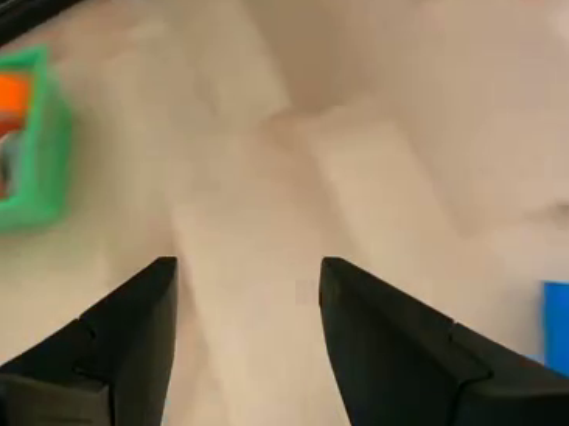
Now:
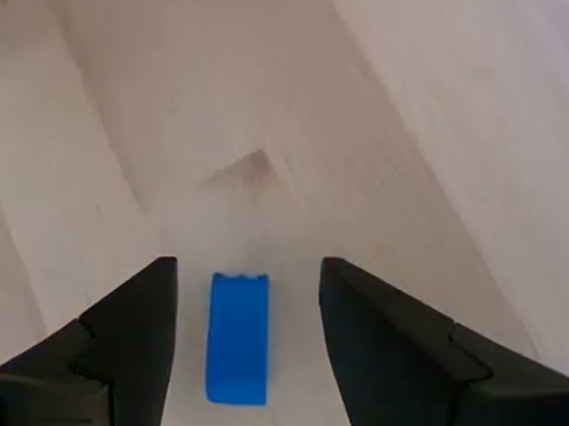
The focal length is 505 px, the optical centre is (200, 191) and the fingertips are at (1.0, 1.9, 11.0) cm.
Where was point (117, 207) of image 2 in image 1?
[450, 240]
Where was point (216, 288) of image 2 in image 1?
[549, 293]
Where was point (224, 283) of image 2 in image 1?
[555, 289]
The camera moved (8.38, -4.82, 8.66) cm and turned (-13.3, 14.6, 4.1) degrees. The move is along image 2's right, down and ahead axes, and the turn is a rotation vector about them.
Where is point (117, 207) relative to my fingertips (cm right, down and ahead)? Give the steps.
Same point in image 1: (450, 240)
Lens distortion: small
Corrected for the turn = (450, 240) rotated by (13.3, -14.6, -4.1) degrees = (304, 110)
Disparity in x = 304 - 117 = 187 px
Pixels from centre = 304 - 200 = 104 px
Depth = (focal length * move right - pixels from centre * move ahead) / disparity = (505 * 8.38 - 104 * 8.66) / 187 = (4231.9 - 900.64) / 187 = 3331.26 / 187 = 17.8 cm
Right of the camera = (x - centre x) * depth / focal length = (117 - 200) * 17.8 / 505 = -2.9 cm
Down from the camera = (y - centre y) * depth / focal length = (207 - 191) * 17.8 / 505 = 0.6 cm
From the fingertips = (right, down, depth) - fingertips = (-2.9, 0.6, 17.8) - (1.0, 1.9, 11.0) = (-3.9, -1.3, 6.8) cm
Between the fingers? no
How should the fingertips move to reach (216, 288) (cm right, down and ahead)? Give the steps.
Same point in image 1: (549, 293)
Lens distortion: small
Corrected for the turn = (549, 293) rotated by (13.3, -14.6, -4.1) degrees = (382, 151)
Disparity in x = 382 - 216 = 166 px
Pixels from centre = 382 - 200 = 182 px
Depth = (focal length * move right - pixels from centre * move ahead) / disparity = (505 * 8.38 - 182 * 8.66) / 166 = (4231.9 - 1576.12) / 166 = 2655.78 / 166 = 16.0 cm
Right of the camera = (x - centre x) * depth / focal length = (216 - 200) * 16.0 / 505 = 0.5 cm
Down from the camera = (y - centre y) * depth / focal length = (288 - 191) * 16.0 / 505 = 3.1 cm
From the fingertips = (right, down, depth) - fingertips = (0.5, 3.1, 16.0) - (1.0, 1.9, 11.0) = (-0.5, 1.2, 5.0) cm
Between the fingers? no
